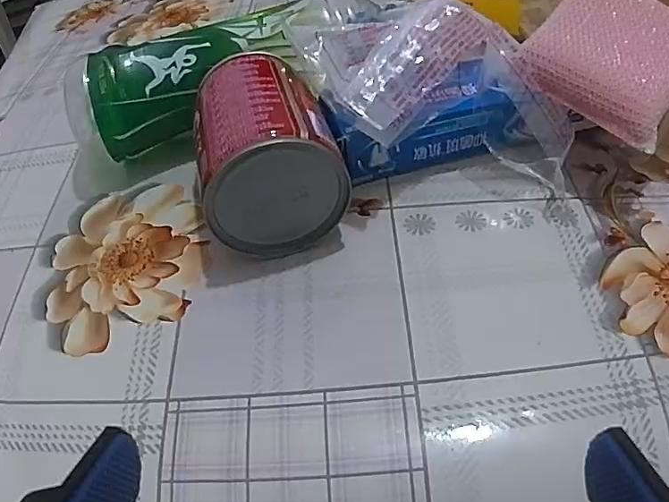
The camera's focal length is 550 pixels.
To grasp the red can at (274, 177), what opening width is needed?
A. 10cm
B. 6cm
Answer: B
Could you estimate how far the red can at (274, 177) is from the camera?
A. 10cm
B. 22cm
C. 5cm
Answer: B
